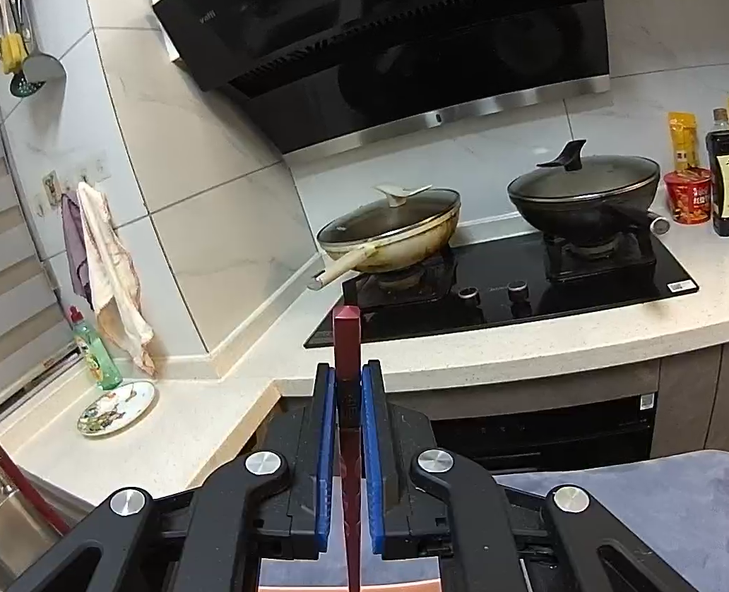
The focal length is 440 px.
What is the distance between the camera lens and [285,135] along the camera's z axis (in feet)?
3.609

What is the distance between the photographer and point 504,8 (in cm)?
73.2

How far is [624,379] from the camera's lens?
23.80 inches

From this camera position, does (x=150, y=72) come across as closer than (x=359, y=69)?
Yes

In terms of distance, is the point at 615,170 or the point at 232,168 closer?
the point at 615,170

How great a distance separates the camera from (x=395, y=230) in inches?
32.68

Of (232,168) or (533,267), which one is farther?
(232,168)

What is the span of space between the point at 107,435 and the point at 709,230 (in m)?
1.365

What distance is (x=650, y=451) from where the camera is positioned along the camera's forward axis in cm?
64.8

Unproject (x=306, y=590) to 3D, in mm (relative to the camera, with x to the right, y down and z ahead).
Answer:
(-43, 231, 284)

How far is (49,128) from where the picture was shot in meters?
0.736

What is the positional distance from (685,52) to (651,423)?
91.6cm

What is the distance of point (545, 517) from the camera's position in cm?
6.8

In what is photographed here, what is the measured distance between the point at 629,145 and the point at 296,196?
0.954 metres

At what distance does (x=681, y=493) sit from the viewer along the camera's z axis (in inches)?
14.38

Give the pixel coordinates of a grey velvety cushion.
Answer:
[687,523]

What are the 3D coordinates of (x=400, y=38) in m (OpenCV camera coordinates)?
(0.082, -0.558, 0.833)

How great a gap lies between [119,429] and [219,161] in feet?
2.089
